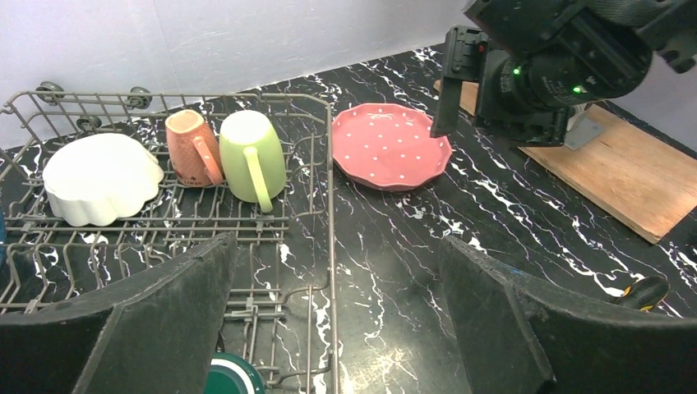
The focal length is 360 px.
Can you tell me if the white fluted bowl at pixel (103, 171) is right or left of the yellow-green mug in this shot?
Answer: left
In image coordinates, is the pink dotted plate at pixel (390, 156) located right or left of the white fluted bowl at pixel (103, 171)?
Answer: right
